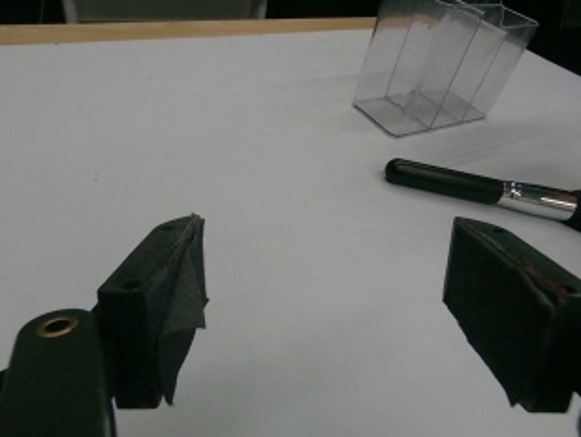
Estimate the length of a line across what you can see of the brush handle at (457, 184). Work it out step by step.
Physical span ≈ 8.0 cm
Edges: (385, 169), (501, 194)
Span in the image = √((501 - 385)² + (194 - 169)²) = 119 px
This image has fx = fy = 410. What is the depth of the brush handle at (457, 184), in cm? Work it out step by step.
Distance = focal length × physical span / span in the image = 410 × 8.0 / 119 = 27.6 cm
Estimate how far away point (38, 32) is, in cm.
37.5
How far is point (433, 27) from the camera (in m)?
0.272
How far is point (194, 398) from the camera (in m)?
0.156
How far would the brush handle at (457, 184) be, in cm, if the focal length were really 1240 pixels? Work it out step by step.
Distance = focal length × physical span / span in the image = 1240 × 8.0 / 119 = 83.4 cm
